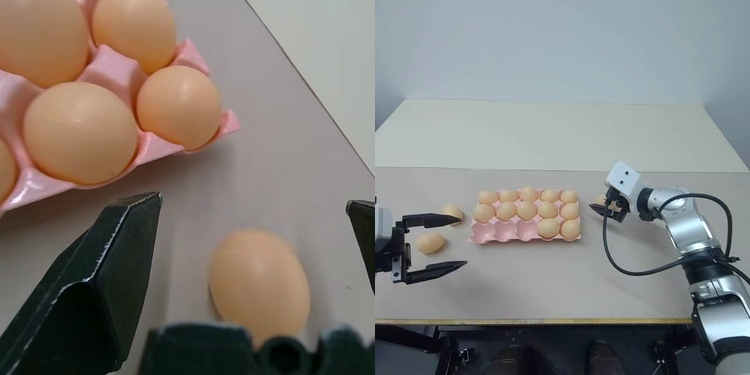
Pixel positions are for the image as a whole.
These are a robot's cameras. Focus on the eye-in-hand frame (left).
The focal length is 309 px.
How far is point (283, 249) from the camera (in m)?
0.13
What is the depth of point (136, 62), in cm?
14.7
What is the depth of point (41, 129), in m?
0.11
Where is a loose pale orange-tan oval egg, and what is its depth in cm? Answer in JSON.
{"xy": [259, 282], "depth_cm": 11.8}
